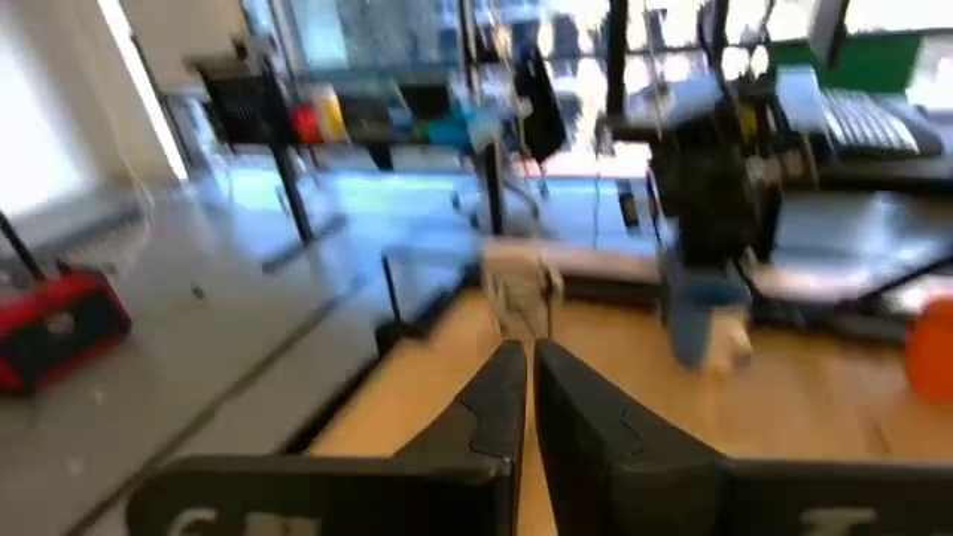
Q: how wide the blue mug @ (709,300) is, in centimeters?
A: Roughly 9.1 centimeters.
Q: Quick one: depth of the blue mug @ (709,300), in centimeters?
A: Roughly 56.8 centimeters.
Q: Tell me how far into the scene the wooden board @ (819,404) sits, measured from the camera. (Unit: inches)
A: Roughly 21.1 inches.
